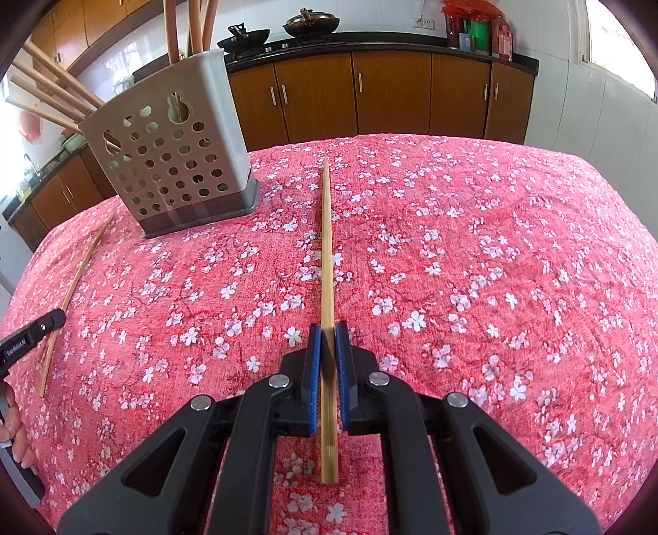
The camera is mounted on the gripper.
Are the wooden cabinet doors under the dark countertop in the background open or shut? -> The cabinet doors are shut.
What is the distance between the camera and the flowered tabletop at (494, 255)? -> Seen from the camera, the flowered tabletop at (494, 255) lies at a depth of 14.8 centimetres.
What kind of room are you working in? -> You are in a kitchen, with cabinets, a countertop and pans in the background.
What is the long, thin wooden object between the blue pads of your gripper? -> A wooden chopstick
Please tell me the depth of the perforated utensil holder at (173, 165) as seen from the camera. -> The estimated depth of the perforated utensil holder at (173, 165) from the camera is 16.0 centimetres.
